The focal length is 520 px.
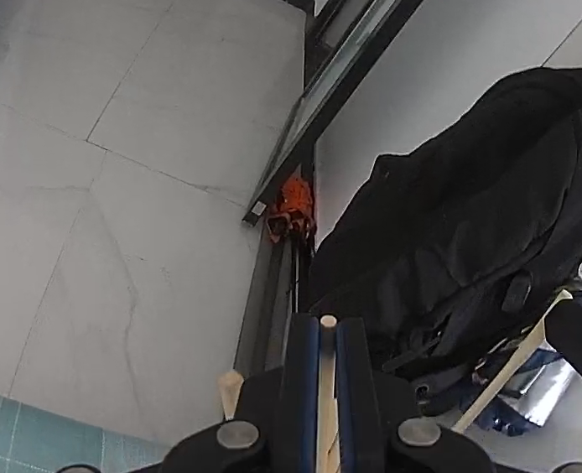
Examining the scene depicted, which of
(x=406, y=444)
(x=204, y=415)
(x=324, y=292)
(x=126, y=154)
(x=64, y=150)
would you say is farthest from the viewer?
(x=126, y=154)

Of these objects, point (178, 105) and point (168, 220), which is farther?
point (178, 105)

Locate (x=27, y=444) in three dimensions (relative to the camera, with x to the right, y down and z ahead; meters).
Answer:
(-0.165, 0.130, 0.274)

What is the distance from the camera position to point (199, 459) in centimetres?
7.4

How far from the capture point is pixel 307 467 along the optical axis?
0.076m

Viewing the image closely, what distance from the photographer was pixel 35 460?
27.1 centimetres

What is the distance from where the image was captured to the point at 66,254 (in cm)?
84.7

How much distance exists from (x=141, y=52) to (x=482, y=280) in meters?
1.240

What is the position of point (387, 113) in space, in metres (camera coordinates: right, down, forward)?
(0.192, -0.246, 1.006)

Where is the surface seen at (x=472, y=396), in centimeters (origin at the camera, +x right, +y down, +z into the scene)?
(16.7, 15.1, 44.6)

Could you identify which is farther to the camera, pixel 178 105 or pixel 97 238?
pixel 178 105

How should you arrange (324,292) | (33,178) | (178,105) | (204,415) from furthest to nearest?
(178,105) → (33,178) → (204,415) → (324,292)

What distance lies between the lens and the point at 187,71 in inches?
55.18

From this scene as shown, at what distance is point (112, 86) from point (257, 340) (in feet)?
2.366

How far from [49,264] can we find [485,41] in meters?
0.819

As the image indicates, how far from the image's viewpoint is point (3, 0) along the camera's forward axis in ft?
3.828

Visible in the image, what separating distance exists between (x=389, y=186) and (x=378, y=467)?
0.555 metres

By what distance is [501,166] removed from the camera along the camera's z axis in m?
0.448

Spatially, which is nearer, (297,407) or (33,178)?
(297,407)

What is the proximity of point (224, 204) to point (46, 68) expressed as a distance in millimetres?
555

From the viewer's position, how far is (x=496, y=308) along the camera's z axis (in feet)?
1.388

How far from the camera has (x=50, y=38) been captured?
1.179m

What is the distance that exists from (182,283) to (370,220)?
45.8 centimetres
